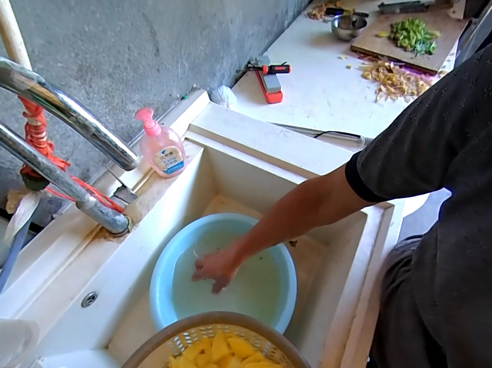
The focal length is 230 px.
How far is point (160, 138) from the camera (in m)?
0.505
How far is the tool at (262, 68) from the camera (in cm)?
84.1
